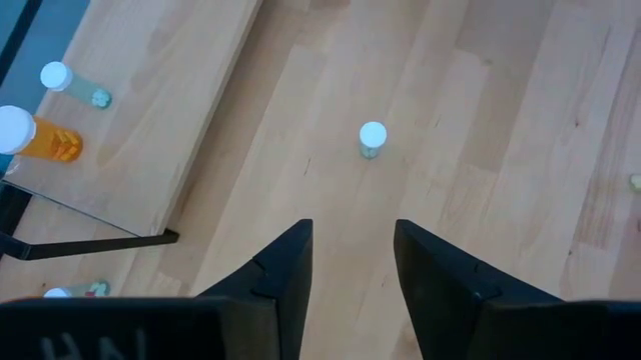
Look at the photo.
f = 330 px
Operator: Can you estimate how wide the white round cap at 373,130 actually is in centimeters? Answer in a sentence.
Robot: It's about 2.6 cm across.
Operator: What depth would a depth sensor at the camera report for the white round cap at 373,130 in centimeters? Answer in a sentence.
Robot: The white round cap at 373,130 sits about 32.4 cm away.
